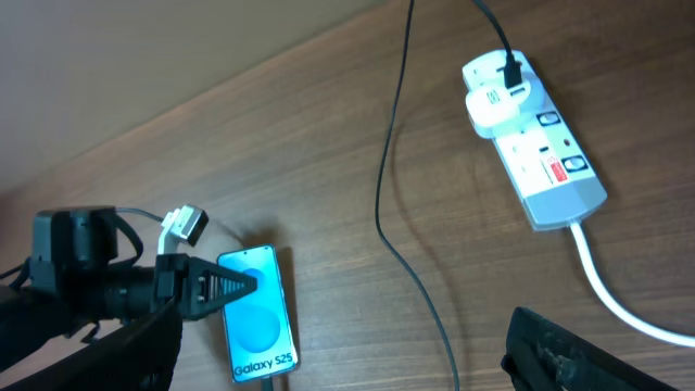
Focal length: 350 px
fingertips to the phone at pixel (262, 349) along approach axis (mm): 212
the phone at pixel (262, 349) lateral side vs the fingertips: left
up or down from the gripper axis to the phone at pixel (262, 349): down
